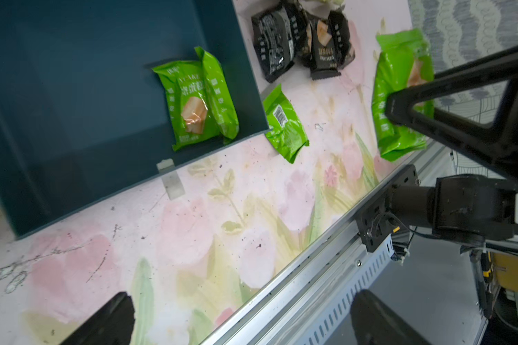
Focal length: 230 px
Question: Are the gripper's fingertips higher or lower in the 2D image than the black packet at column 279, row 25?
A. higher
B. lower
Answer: B

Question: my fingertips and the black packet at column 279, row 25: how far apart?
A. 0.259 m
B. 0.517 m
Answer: A

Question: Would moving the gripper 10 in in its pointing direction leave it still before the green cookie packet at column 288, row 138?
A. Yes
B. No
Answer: B

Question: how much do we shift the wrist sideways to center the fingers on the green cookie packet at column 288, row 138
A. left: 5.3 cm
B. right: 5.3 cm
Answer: B

